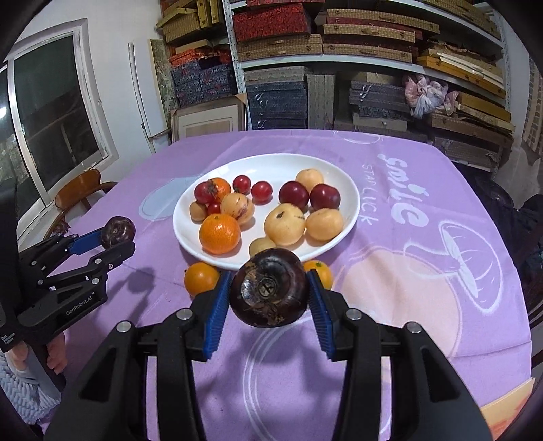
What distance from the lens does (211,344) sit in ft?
0.221

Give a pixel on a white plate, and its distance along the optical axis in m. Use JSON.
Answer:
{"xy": [350, 190], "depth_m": 0.271}

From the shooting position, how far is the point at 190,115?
51.49 inches

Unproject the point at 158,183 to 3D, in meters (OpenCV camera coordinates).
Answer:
(-0.266, -0.099, 0.456)

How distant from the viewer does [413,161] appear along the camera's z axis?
0.389 m

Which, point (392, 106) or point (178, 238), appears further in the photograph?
point (392, 106)

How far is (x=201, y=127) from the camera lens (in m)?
1.329

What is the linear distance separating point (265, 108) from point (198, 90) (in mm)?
579

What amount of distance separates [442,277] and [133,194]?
2.018ft

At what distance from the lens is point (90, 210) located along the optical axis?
43.0 cm

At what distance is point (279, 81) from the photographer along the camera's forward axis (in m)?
1.091

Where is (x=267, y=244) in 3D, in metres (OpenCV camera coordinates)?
(-0.001, 0.022, 0.213)

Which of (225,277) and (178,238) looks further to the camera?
(178,238)

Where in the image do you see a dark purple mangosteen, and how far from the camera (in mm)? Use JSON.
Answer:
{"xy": [118, 230], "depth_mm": 173}

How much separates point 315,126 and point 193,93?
97.6 cm

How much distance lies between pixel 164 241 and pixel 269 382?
241 mm

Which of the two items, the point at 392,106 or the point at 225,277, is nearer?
the point at 225,277

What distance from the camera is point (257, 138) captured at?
58.1 centimetres

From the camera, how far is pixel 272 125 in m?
1.309
